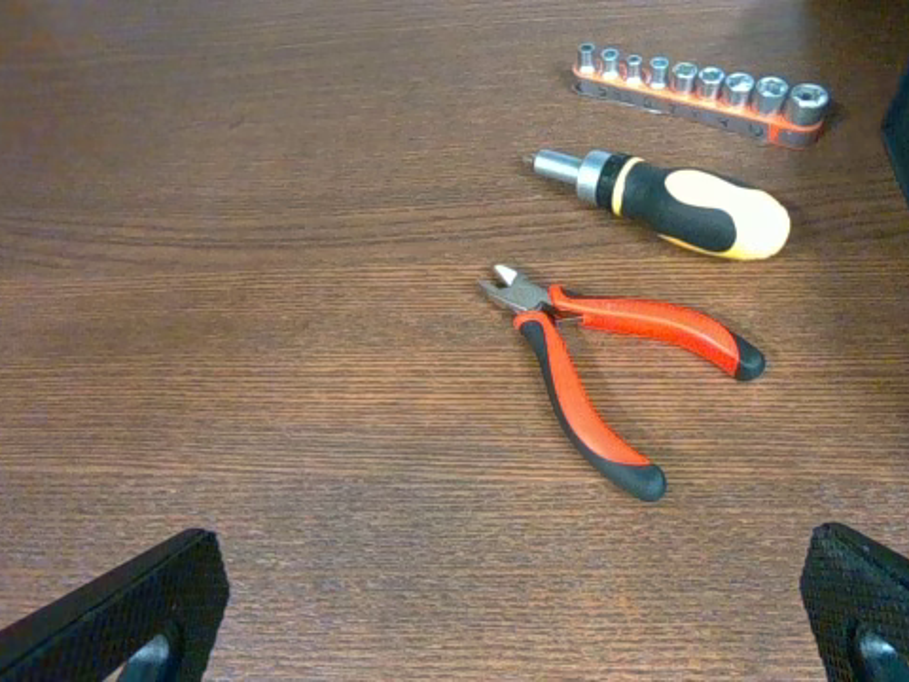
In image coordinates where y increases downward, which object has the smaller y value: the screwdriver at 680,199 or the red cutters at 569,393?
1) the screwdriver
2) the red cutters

1

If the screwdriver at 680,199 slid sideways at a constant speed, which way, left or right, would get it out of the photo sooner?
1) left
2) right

2

